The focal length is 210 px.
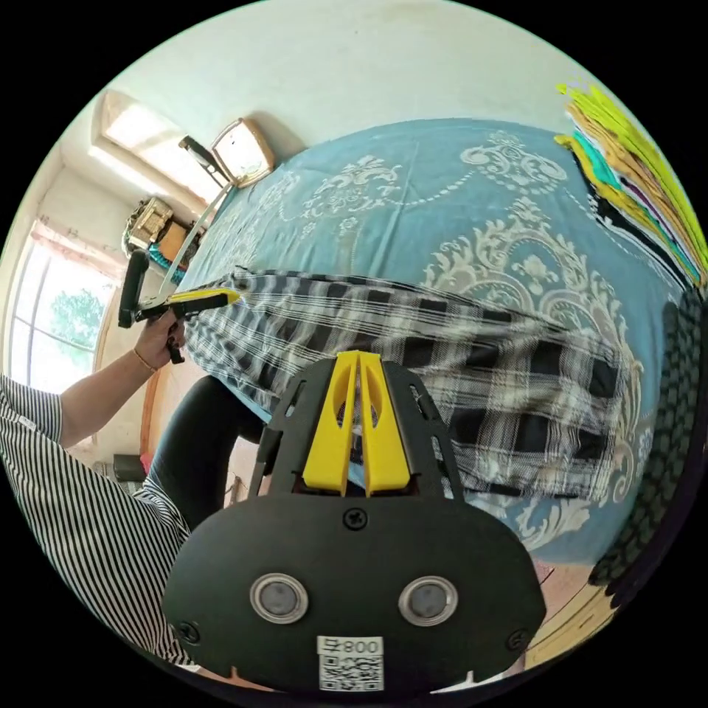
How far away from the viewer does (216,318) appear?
515 mm

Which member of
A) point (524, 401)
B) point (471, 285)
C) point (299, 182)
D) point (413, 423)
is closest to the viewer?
point (413, 423)

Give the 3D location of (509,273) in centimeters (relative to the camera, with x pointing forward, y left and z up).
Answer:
(22.3, -20.7, 11.9)

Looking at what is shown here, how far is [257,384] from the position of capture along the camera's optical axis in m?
0.357

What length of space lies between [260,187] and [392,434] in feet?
3.909

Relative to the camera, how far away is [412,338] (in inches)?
10.02

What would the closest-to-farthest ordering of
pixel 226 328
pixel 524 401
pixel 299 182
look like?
pixel 524 401 < pixel 226 328 < pixel 299 182

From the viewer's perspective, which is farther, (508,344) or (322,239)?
(322,239)

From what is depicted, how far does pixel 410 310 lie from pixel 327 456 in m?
0.236

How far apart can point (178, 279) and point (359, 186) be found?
2613 millimetres

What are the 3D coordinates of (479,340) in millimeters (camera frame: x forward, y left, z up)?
(213, -140, 23)

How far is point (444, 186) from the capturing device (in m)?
0.302

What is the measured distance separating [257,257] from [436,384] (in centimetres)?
57.1

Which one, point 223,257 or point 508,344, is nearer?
point 508,344

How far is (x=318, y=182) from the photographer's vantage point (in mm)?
496

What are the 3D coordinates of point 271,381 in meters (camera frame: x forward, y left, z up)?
(0.339, 0.147, -0.036)

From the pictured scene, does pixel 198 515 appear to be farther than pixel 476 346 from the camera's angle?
Yes

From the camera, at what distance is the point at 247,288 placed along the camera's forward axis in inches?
18.64

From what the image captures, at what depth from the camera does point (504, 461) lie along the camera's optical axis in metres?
0.175

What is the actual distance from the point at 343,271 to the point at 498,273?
24.9 centimetres

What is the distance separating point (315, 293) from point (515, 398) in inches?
13.35

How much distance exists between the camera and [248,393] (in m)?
0.361

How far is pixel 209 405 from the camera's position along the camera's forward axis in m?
0.410
